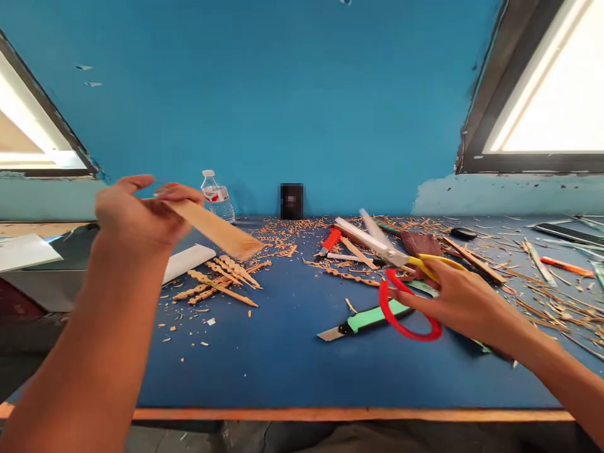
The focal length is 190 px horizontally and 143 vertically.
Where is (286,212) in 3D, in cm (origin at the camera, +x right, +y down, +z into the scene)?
(-5.5, -6.5, 69.8)

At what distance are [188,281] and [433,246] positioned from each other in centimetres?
61.0

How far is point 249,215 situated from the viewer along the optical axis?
756mm

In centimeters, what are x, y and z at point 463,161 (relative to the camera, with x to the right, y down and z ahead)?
(53.0, -28.1, 61.4)

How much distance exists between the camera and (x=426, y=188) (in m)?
0.69

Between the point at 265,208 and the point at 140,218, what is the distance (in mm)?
554

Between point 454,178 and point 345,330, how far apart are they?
0.73 m

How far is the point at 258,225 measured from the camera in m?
0.68

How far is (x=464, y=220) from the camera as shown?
69.0 cm

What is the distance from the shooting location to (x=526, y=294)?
372mm

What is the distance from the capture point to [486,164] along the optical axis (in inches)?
24.74

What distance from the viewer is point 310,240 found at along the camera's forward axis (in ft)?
1.85

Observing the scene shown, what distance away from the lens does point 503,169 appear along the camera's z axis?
642 mm

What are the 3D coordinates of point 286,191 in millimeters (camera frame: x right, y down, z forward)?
(-53, -163, 690)

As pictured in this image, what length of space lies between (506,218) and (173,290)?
1123mm

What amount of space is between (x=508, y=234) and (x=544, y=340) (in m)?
0.63

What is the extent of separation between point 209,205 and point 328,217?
398mm

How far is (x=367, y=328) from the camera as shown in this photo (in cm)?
30.6
